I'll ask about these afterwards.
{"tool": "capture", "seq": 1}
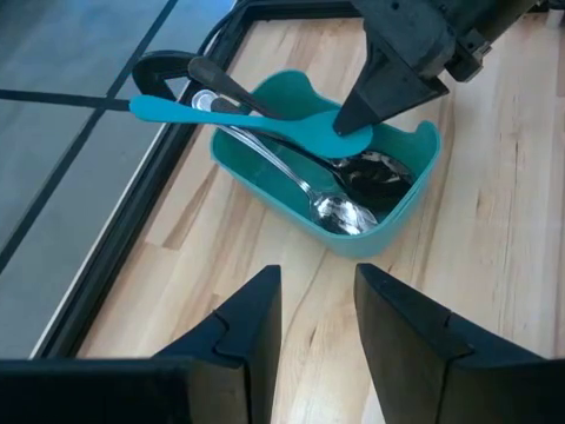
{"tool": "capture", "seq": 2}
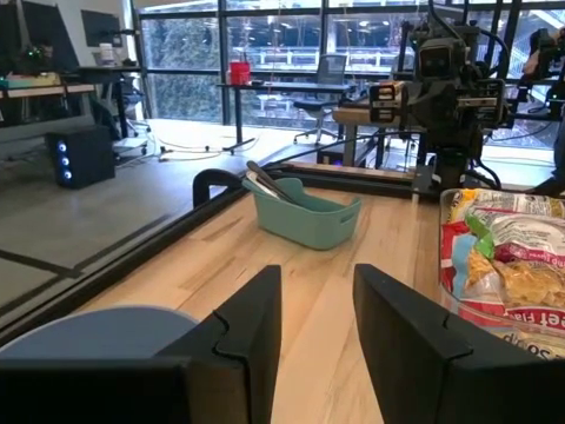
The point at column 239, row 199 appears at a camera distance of 0.705 metres.
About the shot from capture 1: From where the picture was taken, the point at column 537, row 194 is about 0.263 metres away.
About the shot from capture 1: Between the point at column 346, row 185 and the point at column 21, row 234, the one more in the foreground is the point at column 346, row 185.
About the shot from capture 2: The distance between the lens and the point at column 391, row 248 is 0.527 metres.
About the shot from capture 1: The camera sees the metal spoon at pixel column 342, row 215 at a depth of 0.269 metres.
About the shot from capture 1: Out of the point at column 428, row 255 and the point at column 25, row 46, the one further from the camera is the point at column 25, row 46.
